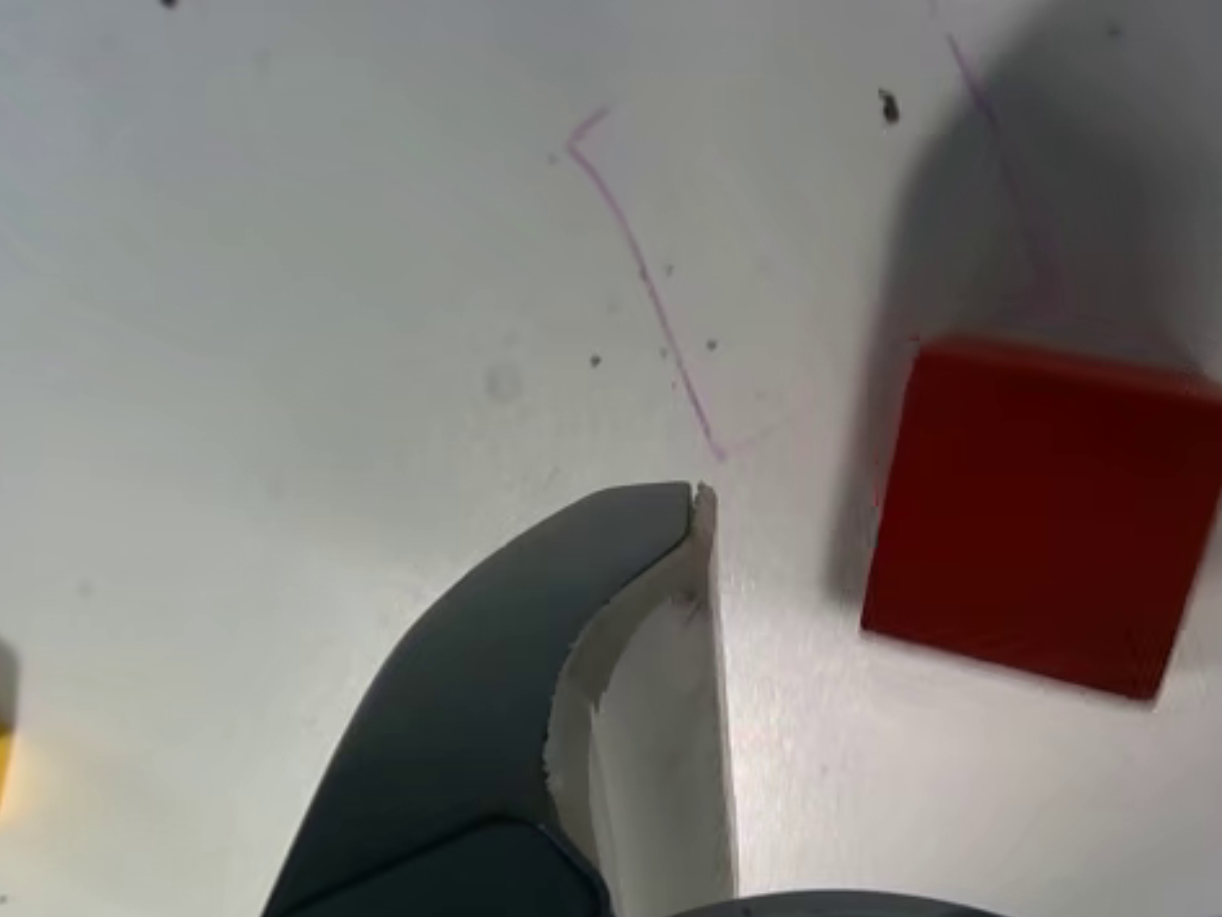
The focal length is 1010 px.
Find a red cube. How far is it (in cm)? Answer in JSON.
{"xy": [1055, 486], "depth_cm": 13.2}
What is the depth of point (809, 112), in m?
0.15
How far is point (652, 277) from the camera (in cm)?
17.1
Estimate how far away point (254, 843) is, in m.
0.25
